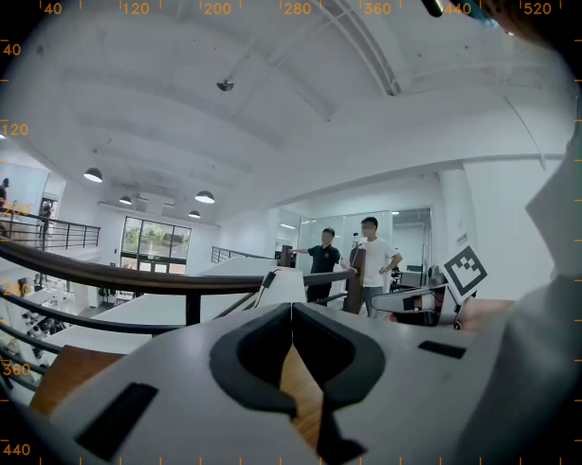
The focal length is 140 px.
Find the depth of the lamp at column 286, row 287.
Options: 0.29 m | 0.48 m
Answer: 0.48 m
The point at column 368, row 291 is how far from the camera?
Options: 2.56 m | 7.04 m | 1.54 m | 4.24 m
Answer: 1.54 m
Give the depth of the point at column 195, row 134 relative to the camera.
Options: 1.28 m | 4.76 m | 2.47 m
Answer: 2.47 m
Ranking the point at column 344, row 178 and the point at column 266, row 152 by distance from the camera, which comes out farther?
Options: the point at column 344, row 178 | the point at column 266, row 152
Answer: the point at column 266, row 152
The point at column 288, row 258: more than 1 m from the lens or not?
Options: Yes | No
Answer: Yes
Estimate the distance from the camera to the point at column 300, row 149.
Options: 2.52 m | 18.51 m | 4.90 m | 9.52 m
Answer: 2.52 m
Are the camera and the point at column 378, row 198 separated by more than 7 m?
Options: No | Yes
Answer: No
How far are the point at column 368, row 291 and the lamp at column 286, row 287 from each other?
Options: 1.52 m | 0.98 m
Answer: 1.52 m
